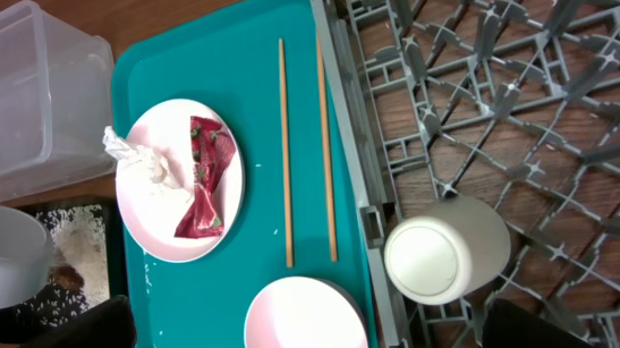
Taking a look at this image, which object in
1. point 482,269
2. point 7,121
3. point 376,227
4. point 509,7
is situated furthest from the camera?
point 7,121

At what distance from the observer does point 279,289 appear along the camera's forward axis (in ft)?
1.128

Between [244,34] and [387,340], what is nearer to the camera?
[387,340]

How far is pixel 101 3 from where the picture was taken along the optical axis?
1.681 feet

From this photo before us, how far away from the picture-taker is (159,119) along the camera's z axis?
439mm

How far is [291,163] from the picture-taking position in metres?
0.385

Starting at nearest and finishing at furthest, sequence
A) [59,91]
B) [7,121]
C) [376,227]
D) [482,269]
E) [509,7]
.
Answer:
[482,269] < [376,227] < [509,7] < [59,91] < [7,121]

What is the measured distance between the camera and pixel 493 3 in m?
0.305

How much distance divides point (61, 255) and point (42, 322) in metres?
0.110

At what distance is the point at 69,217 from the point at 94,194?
0.190 ft

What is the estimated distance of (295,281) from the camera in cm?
33.2

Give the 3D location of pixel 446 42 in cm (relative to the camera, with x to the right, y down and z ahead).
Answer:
(11.9, -11.5, 32.5)

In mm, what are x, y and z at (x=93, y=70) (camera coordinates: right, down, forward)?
(-276, -131, 467)

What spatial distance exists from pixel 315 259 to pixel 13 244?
308 mm

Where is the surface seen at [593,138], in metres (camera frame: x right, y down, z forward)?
(0.220, -0.027, 0.285)

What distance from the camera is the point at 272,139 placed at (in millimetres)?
396

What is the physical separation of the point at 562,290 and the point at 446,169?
0.425 feet

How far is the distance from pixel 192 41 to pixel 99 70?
13.9cm

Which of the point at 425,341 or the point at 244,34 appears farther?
the point at 244,34

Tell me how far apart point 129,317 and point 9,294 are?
36.9 cm

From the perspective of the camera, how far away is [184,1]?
456 mm

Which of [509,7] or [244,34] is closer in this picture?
[509,7]

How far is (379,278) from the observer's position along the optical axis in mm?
248
